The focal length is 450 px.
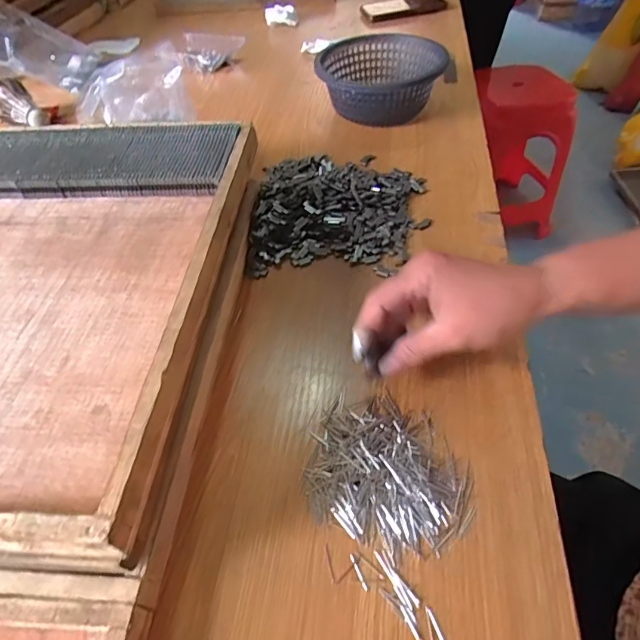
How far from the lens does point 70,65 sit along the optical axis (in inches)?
30.92

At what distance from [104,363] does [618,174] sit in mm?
1968

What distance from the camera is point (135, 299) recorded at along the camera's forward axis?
12.87 inches

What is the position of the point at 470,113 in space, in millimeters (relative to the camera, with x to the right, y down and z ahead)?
(204, -279, 606)

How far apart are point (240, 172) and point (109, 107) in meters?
0.179

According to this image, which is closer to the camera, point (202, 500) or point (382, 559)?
point (382, 559)

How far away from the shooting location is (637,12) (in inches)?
65.98

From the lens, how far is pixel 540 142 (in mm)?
1545

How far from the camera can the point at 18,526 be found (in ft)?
0.672

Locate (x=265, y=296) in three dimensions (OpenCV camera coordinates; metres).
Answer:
(-0.050, -0.022, 0.418)

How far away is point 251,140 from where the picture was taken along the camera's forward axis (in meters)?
0.450

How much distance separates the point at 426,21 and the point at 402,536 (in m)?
0.972

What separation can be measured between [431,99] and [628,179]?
1.506 metres

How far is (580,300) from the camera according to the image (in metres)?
0.288

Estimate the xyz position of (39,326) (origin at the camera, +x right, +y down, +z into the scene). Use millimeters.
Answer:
(-197, 4, 315)

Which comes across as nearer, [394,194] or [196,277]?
[196,277]

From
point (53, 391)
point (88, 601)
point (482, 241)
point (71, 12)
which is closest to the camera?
point (88, 601)

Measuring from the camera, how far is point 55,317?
0.320 m

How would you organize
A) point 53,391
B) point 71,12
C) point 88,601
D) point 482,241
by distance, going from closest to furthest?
1. point 88,601
2. point 53,391
3. point 482,241
4. point 71,12

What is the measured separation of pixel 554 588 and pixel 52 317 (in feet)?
1.187

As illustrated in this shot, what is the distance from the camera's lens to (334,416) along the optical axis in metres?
0.324

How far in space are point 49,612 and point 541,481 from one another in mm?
294

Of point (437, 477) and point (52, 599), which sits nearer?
point (52, 599)
